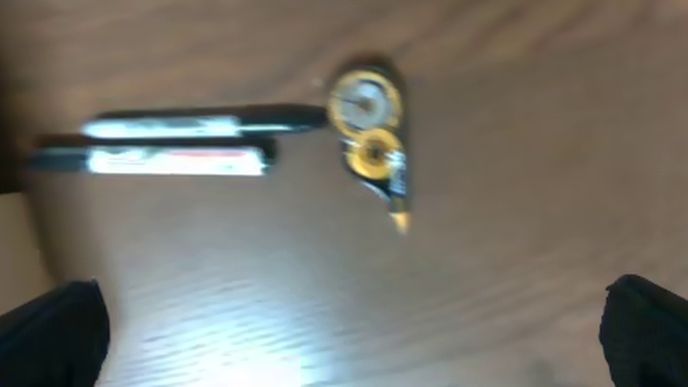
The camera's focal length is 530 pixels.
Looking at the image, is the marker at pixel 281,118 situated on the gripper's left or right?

Left, that's it.

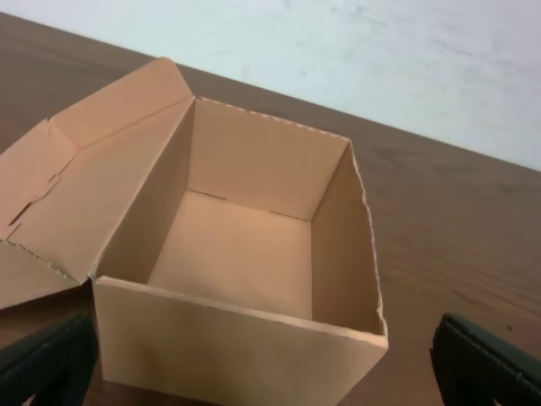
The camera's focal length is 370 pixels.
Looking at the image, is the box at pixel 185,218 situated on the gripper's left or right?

Left, that's it.

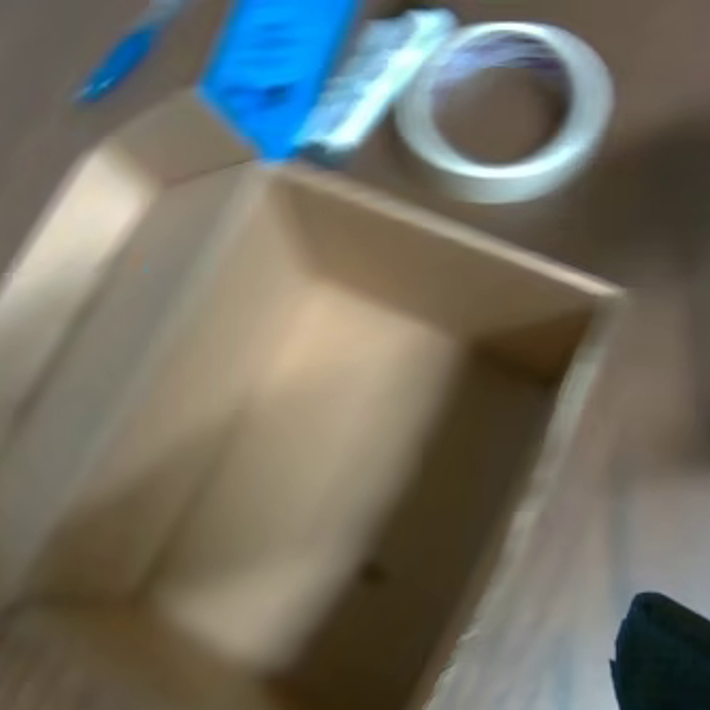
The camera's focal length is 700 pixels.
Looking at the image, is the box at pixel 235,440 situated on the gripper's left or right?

Left, that's it.

